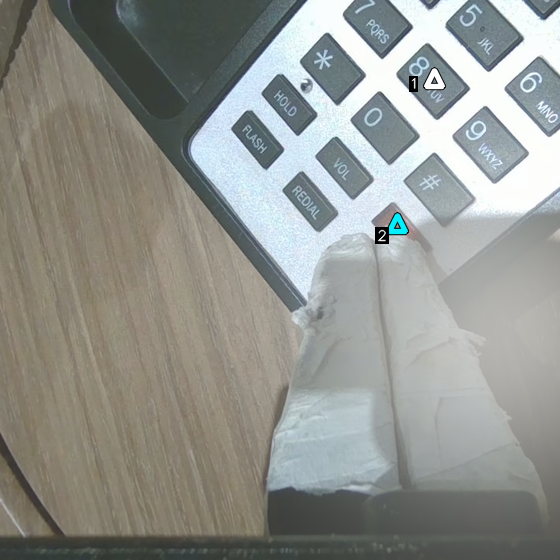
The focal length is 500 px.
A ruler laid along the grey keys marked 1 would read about 0.6 in.
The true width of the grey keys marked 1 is 0.4 in.
